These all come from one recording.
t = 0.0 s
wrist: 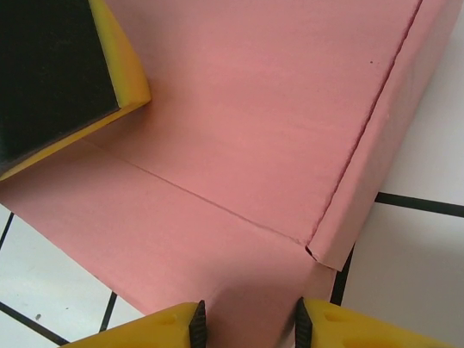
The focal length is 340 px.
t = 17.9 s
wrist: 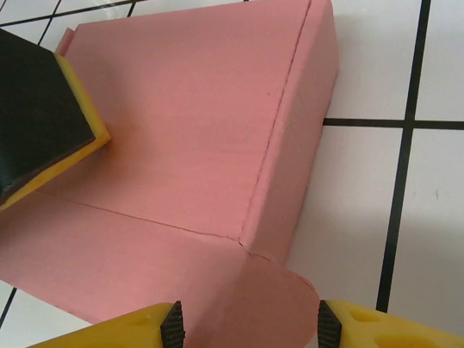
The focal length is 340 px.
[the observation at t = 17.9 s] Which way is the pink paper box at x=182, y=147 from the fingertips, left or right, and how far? left: 25mm
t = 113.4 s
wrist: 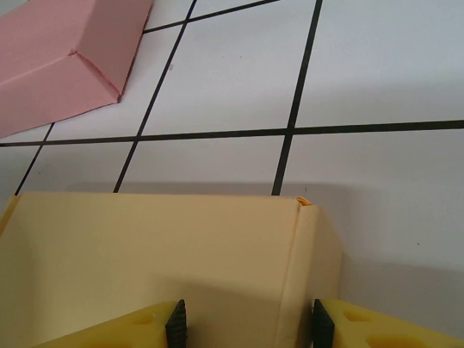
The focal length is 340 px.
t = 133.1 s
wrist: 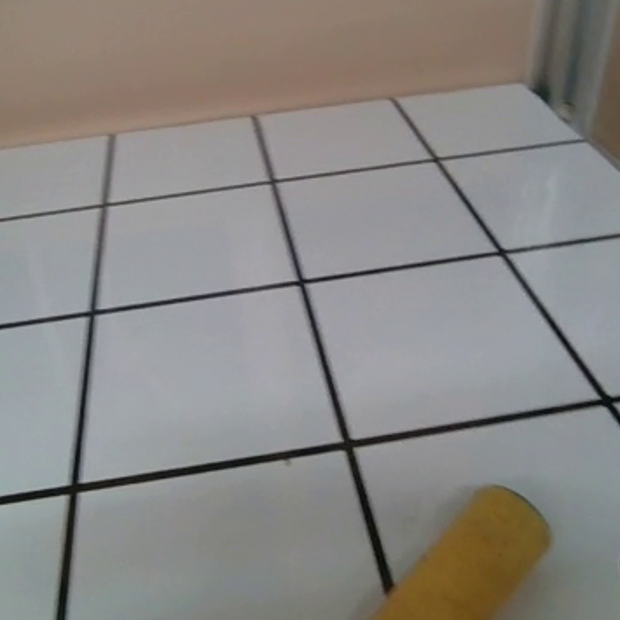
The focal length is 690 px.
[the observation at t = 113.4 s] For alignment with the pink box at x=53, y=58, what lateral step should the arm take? left: 121mm
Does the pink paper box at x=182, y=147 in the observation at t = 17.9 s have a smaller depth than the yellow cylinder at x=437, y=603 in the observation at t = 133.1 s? yes
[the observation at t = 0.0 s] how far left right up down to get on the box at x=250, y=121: right: 0mm, up: 45mm
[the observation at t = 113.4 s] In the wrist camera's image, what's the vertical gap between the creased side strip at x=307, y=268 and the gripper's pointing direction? up: 15mm
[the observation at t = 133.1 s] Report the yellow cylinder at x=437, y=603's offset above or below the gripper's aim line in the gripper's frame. down: 85mm
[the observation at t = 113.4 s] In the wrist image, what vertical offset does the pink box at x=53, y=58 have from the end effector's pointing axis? up: 54mm
